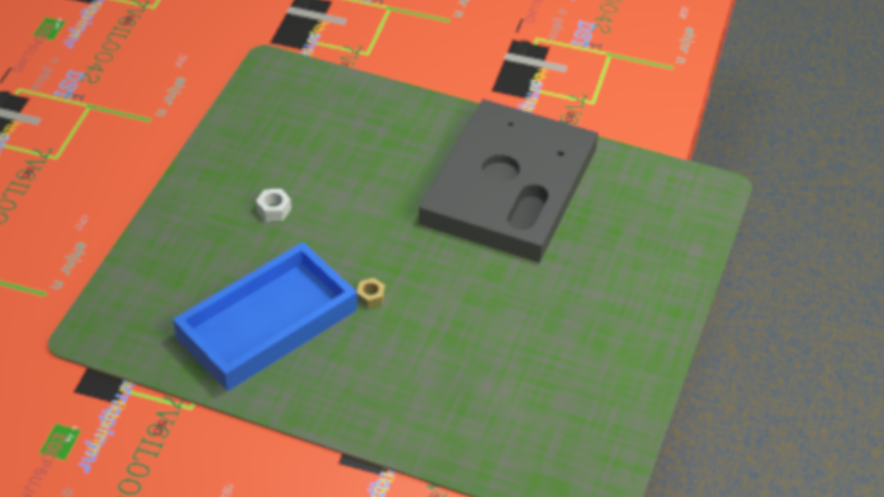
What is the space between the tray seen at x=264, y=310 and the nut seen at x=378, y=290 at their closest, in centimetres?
0.5 cm.
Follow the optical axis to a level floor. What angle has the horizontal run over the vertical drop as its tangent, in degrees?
42°.
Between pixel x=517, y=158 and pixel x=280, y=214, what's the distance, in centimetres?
16.3 cm.
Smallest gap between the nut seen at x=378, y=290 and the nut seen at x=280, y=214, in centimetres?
7.9 cm.
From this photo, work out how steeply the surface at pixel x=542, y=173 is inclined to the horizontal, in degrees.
0°.
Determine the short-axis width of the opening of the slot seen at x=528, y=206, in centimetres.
1.9 cm.
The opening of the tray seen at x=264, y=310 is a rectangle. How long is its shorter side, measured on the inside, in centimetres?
4.5 cm.
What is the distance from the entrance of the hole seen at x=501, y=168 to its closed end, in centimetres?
0.8 cm.
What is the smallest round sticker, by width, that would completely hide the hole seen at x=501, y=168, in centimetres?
2.6 cm.
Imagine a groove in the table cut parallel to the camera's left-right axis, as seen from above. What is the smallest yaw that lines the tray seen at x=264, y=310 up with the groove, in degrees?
41°.
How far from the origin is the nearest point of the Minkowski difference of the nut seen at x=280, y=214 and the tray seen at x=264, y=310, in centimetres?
3.8 cm.
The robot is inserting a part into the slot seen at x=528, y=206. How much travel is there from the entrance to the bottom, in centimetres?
1.2 cm.
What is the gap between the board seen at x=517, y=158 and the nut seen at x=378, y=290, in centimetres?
6.1 cm.
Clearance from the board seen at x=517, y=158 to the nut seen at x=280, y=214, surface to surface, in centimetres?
8.5 cm.
